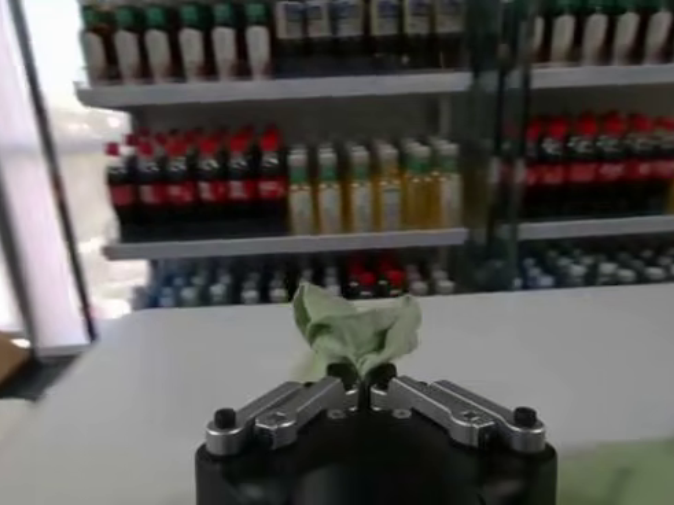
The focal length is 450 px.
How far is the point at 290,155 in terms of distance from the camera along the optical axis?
1.093 meters

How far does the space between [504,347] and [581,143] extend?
0.833 m

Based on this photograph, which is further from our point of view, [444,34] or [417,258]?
[417,258]

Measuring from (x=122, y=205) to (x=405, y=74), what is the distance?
28.65 inches

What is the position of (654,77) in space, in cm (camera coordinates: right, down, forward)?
(73.7, -40.6, 104.2)

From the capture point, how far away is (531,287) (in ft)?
3.974

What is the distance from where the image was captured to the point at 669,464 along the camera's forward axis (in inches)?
13.18

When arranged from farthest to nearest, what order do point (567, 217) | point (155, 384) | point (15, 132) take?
point (15, 132)
point (567, 217)
point (155, 384)

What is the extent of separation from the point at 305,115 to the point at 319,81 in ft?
1.082

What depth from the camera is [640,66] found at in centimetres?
103.3

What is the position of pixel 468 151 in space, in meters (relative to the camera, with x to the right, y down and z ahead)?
(0.314, -0.240, 1.076)

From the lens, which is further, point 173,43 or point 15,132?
point 15,132

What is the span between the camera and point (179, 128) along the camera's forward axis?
132.3cm

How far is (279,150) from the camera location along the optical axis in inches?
43.35

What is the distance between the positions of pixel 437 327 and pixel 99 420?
35.8 centimetres

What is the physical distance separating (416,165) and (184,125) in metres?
0.701

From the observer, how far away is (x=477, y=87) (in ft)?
3.319

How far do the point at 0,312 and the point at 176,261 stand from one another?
1076 millimetres

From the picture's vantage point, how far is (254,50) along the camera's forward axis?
100.5 cm

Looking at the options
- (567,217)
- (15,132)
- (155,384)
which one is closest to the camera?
(155,384)

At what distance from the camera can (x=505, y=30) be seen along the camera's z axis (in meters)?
0.894

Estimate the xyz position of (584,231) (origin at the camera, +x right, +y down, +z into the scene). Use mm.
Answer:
(621, -53, 1129)

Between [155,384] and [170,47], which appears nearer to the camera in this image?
[155,384]
